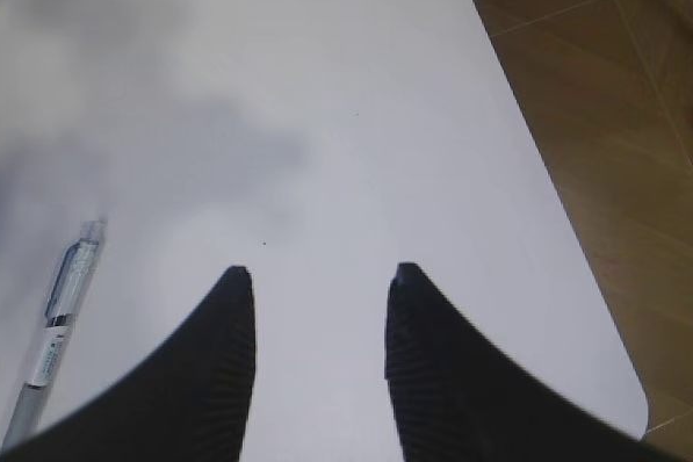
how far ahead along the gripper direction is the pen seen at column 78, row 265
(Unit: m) Around 0.182 m
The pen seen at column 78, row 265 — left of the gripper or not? Yes
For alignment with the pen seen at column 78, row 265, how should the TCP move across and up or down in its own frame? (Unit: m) 0.136 m to the left / 0.119 m down
